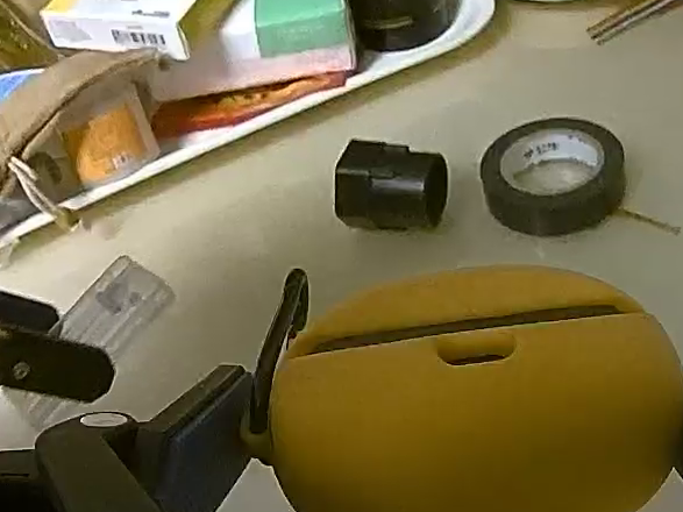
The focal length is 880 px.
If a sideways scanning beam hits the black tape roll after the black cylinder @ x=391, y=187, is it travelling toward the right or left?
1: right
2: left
1
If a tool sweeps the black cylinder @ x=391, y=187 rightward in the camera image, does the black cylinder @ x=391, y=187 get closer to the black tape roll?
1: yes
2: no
1
